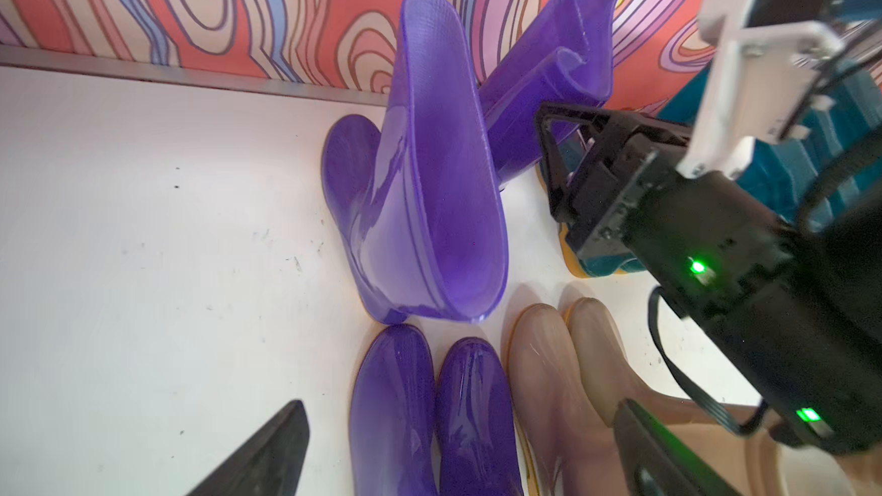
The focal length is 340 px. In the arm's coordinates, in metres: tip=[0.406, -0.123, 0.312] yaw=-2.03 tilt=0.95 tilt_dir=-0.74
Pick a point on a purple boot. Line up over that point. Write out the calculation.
Purple boot: pixel (390, 424)
Where the gripper would land: (359, 404)
Gap right in the image: about 0.026 m
Gap up in the image: about -0.015 m
Image right, in the arm's axes = (cos(yaw), sin(yaw)) = (cos(-2.03), sin(-2.03)) = (-0.443, -0.896)
Image up, in the arm's axes = (-sin(yaw), cos(yaw)) = (0.896, -0.443)
Move = gap right * image right + gap up * image up = 0.026 * (-0.443, -0.896) + (-0.015) * (0.896, -0.443) = (-0.025, -0.017) m
New position = tip + move = (0.406, -0.123) + (-0.025, -0.017) = (0.381, -0.140) m
Length of the move = sqrt((-0.025)^2 + (-0.017)^2) = 0.030 m
Lined up before the move (within 0.02 m)? 0.030 >= 0.02, so no
